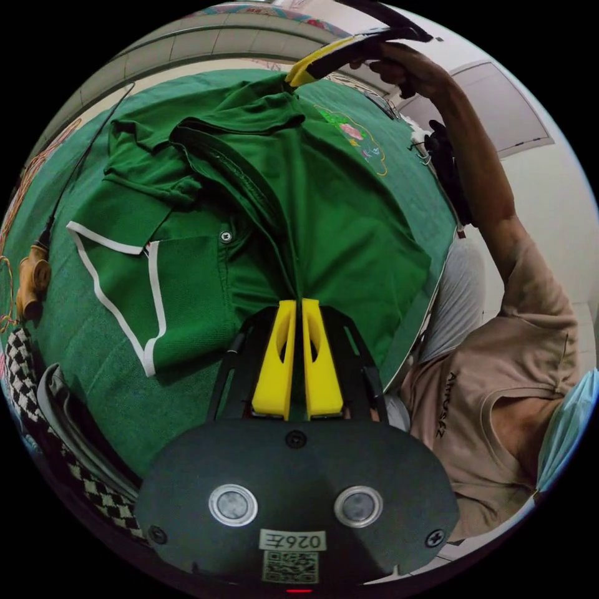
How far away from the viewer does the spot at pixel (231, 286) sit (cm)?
16.2cm
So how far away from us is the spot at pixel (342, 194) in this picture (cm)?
23.0cm
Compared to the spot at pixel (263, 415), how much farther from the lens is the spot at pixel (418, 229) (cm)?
29.7cm
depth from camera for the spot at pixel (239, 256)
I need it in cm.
16.7cm
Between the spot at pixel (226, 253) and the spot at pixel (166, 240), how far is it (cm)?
6.2cm
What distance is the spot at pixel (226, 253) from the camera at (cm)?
16.0cm
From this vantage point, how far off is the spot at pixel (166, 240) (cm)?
13.1cm
